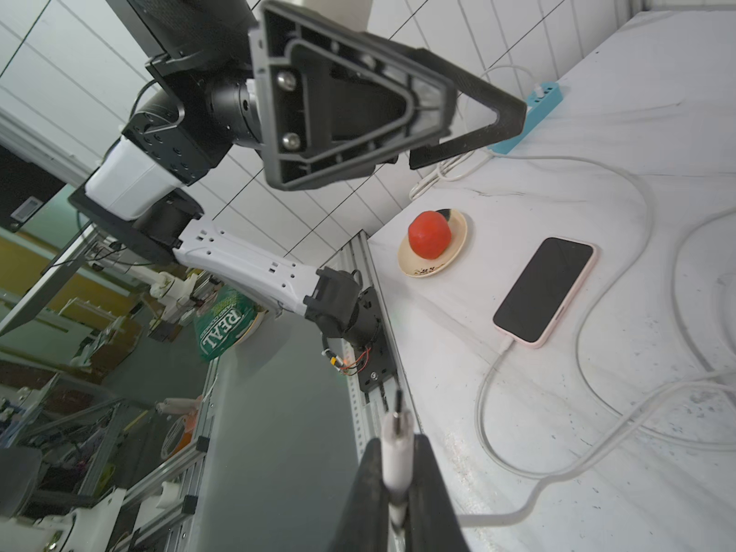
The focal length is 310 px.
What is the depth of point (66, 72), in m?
0.497
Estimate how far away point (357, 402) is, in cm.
51.0
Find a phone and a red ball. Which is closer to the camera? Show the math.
Phone: pixel (554, 273), depth: about 41.9 cm
Red ball: pixel (429, 228), depth: about 54.8 cm
Comparison: 41.9 < 54.8
Closer to the camera: phone
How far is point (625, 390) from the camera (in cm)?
31.2
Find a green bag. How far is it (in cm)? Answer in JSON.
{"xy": [223, 323], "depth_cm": 79.2}
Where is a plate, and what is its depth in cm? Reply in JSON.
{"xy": [416, 267], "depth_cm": 58.8}
